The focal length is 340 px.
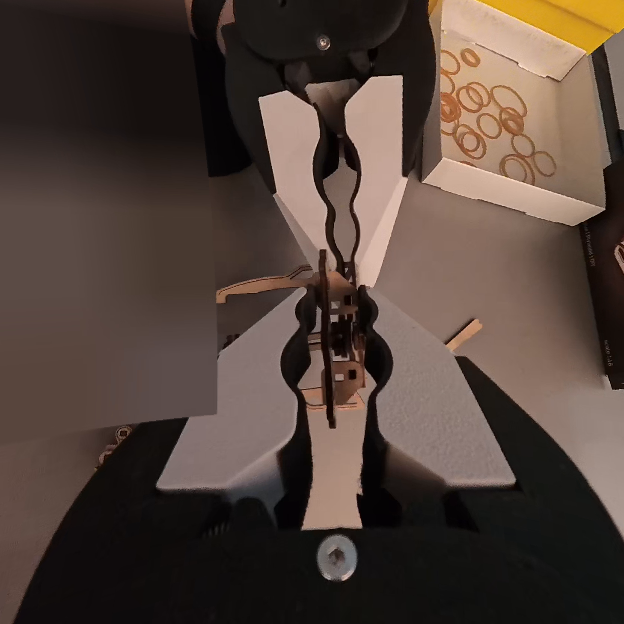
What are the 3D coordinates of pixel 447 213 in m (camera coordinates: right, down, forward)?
(0.119, -0.085, 0.289)

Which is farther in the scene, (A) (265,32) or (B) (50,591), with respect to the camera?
(A) (265,32)

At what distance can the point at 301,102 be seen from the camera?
0.152m

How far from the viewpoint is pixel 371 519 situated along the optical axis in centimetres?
21.7

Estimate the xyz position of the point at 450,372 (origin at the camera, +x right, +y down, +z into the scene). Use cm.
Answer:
(3.6, 1.6, 8.6)

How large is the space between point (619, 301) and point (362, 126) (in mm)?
285

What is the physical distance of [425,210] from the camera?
0.934 feet

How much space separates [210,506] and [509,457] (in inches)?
2.24

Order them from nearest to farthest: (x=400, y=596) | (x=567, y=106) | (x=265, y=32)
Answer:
(x=400, y=596)
(x=265, y=32)
(x=567, y=106)

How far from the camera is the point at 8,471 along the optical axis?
18.9 centimetres

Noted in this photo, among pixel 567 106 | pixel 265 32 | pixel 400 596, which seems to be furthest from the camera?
pixel 567 106

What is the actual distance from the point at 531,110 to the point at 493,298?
0.222 metres

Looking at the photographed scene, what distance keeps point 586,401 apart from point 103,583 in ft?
1.144

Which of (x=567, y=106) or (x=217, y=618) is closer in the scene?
(x=217, y=618)

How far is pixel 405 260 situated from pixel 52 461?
254 millimetres

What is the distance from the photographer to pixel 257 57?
153mm

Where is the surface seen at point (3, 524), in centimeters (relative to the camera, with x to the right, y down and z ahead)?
(-15.0, 10.5, 18.3)

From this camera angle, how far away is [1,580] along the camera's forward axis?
178 mm

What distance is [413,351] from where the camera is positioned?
3.70 inches

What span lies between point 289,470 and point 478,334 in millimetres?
241

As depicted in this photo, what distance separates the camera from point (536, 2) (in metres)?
0.306

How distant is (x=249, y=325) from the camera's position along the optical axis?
232 millimetres
